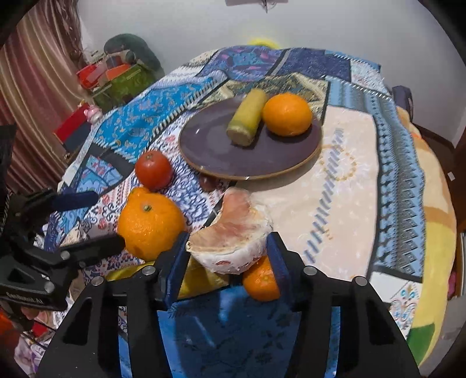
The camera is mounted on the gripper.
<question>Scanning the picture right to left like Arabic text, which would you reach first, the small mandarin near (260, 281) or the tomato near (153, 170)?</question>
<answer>The small mandarin.</answer>
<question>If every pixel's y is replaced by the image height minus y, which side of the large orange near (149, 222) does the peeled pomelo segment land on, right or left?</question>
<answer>Right.</answer>
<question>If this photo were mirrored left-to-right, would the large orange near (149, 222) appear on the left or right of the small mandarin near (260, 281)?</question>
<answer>Right.</answer>
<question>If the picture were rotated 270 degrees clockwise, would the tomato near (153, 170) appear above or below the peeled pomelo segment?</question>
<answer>Below.</answer>
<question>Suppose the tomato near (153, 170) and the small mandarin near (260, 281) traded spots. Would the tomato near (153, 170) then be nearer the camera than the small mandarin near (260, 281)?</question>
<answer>Yes.</answer>
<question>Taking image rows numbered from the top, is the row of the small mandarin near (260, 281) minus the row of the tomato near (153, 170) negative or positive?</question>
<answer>Positive.</answer>
